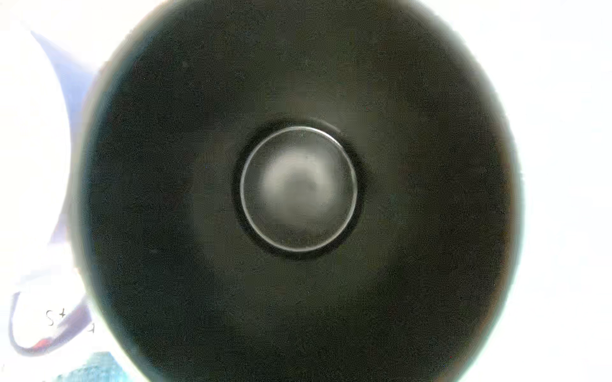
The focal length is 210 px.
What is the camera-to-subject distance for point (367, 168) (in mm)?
119

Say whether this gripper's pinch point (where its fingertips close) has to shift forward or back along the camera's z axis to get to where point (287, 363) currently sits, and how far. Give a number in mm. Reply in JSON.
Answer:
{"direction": "back", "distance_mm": 34}

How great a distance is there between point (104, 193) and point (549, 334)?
0.785 ft

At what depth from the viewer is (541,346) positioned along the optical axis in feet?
0.445

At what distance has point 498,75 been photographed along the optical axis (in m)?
0.137

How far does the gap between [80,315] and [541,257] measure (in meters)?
0.262

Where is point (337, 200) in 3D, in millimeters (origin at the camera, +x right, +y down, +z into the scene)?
(23, 9, 131)

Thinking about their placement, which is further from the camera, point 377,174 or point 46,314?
point 46,314

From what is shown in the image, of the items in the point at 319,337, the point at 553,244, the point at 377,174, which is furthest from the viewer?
the point at 553,244

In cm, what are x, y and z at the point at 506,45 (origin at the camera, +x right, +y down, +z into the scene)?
(13.3, -8.4, 13.7)

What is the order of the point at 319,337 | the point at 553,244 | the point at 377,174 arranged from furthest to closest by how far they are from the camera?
1. the point at 553,244
2. the point at 377,174
3. the point at 319,337

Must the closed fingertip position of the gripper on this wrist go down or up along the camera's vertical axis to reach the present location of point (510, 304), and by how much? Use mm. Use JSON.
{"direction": "down", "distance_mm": 21}

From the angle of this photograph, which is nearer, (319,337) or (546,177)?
(319,337)

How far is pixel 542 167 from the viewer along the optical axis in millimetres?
135

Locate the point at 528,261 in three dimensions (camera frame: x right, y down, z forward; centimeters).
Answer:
(14.6, 4.5, 13.6)

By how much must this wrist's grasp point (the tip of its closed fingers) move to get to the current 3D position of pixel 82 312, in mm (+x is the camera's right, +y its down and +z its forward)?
(-105, 8, 10)

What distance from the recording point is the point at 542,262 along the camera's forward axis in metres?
0.135

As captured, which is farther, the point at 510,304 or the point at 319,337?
the point at 510,304

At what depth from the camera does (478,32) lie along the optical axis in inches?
5.42

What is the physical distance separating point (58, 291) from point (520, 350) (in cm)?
31.3

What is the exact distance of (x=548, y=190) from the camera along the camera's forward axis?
13.5cm

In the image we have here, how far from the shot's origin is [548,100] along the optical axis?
0.444 feet

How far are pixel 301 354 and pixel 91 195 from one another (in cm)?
6.9

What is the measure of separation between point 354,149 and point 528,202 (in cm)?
11.9

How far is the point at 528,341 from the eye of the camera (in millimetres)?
136

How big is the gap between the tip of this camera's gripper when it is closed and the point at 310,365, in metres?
0.035
